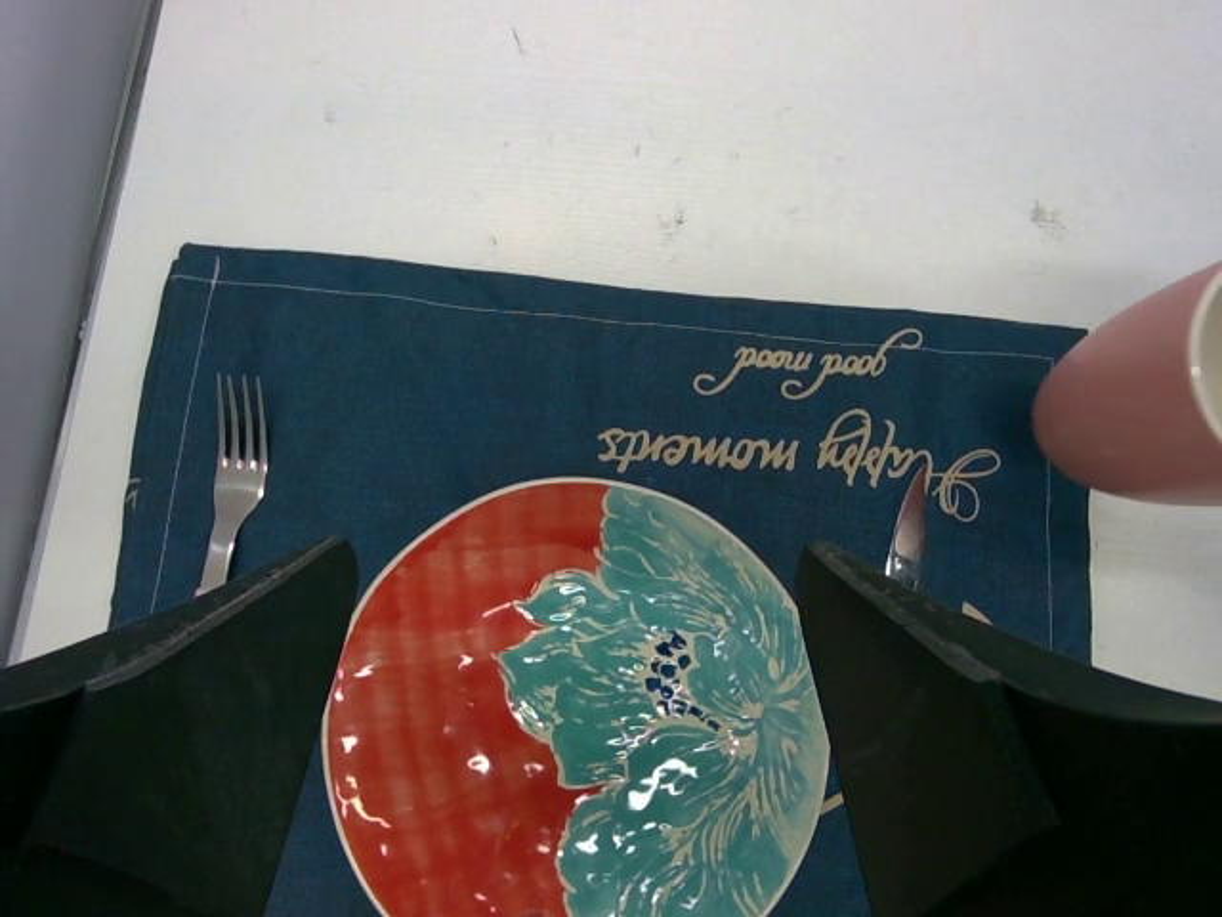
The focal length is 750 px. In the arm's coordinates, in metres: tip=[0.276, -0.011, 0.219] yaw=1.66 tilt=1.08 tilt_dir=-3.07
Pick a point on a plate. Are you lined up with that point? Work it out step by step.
Plate: at (575, 721)
Spot straight below the gripper: (574, 592)
Offset right in the picture ≈ 0.001 m
Offset up in the picture ≈ -0.056 m
Picture right, in the arm's axes = (cos(yaw), sin(yaw)) = (cos(1.66), sin(1.66)) = (-0.089, 0.996)
Picture up, in the arm's axes = (-sin(yaw), cos(yaw)) = (-0.996, -0.089)
Move = offset right · picture right + offset up · picture up = 0.001 · (-0.089, 0.996) + (-0.056) · (-0.996, -0.089) = (0.056, 0.006) m
Goal = tip + move = (0.276, -0.011) + (0.056, 0.006) = (0.332, -0.005) m
Length of the move = √(0.056² + 0.006²) = 0.056 m
Lined up (within 0.02 m)? 0.056 ≥ 0.02, so no
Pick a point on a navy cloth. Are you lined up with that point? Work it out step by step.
Navy cloth: at (426, 390)
Spot straight below the gripper: (574, 592)
Offset right in the picture ≈ -0.073 m
Offset up in the picture ≈ 0.096 m
Picture right, in the arm's axes = (cos(yaw), sin(yaw)) = (cos(1.66), sin(1.66)) = (-0.089, 0.996)
Picture up, in the arm's axes = (-sin(yaw), cos(yaw)) = (-0.996, -0.089)
Move = offset right · picture right + offset up · picture up = -0.073 · (-0.089, 0.996) + 0.096 · (-0.996, -0.089) = (-0.089, -0.081) m
Goal = tip + move = (0.276, -0.011) + (-0.089, -0.081) = (0.187, -0.092) m
Length of the move = √((-0.089)² + (-0.081)²) = 0.120 m
Lined up (within 0.02 m)? 0.120 ≥ 0.02, so no
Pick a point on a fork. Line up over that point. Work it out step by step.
Fork: at (239, 453)
Spot straight below the gripper: (574, 592)
Offset right in the picture ≈ -0.161 m
Offset up in the picture ≈ 0.065 m
Picture right, in the arm's axes = (cos(yaw), sin(yaw)) = (cos(1.66), sin(1.66)) = (-0.089, 0.996)
Picture up, in the arm's axes = (-sin(yaw), cos(yaw)) = (-0.996, -0.089)
Move = offset right · picture right + offset up · picture up = -0.161 · (-0.089, 0.996) + 0.065 · (-0.996, -0.089) = (-0.050, -0.166) m
Goal = tip + move = (0.276, -0.011) + (-0.050, -0.166) = (0.226, -0.177) m
Length of the move = √((-0.050)² + (-0.166)²) = 0.173 m
Already lined up (within 0.02 m)? 0.173 ≥ 0.02, so no
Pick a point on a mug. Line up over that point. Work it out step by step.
Mug: at (1127, 415)
Spot straight below the gripper: (574, 592)
Offset right in the picture ≈ 0.192 m
Offset up in the picture ≈ 0.058 m
Picture right, in the arm's axes = (cos(yaw), sin(yaw)) = (cos(1.66), sin(1.66)) = (-0.089, 0.996)
Picture up, in the arm's axes = (-sin(yaw), cos(yaw)) = (-0.996, -0.089)
Move = offset right · picture right + offset up · picture up = 0.192 · (-0.089, 0.996) + 0.058 · (-0.996, -0.089) = (-0.075, 0.186) m
Goal = tip + move = (0.276, -0.011) + (-0.075, 0.186) = (0.201, 0.175) m
Length of the move = √((-0.075)² + 0.186²) = 0.201 m
Already lined up (within 0.02 m)? 0.201 ≥ 0.02, so no
